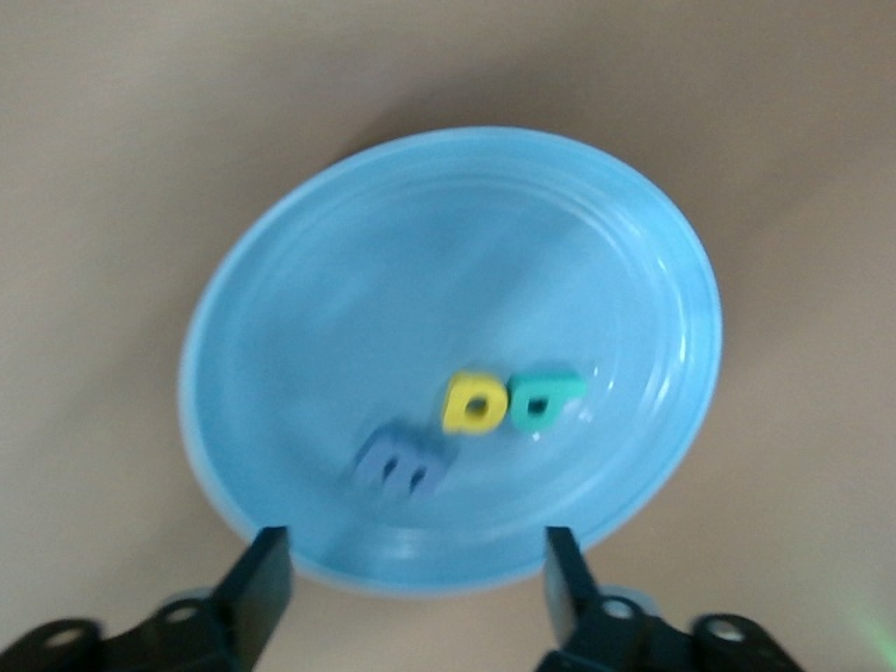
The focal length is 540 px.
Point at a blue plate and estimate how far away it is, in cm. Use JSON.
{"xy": [501, 252], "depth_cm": 19.7}
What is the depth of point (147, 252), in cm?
18.0
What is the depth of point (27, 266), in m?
0.175
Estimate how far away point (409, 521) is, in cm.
24.0
